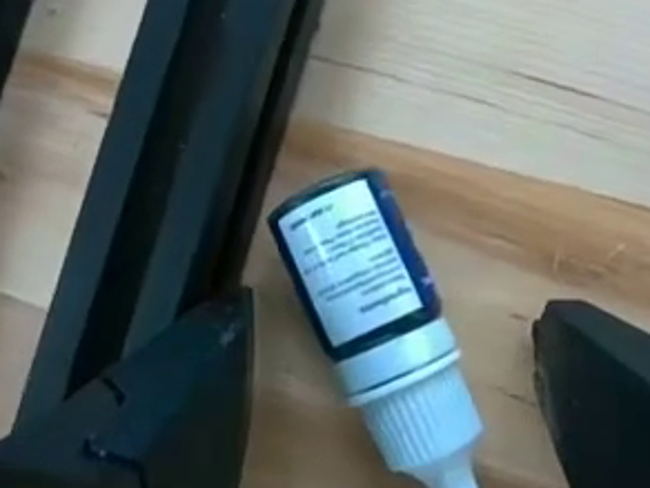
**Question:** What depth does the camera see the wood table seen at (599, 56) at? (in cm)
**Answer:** About 11.0 centimetres

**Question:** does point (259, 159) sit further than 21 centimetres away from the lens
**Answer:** No

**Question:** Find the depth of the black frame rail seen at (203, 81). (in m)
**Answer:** About 0.109 metres

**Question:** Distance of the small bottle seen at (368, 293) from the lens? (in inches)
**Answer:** About 4.0 inches

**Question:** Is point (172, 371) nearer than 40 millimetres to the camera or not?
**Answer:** No

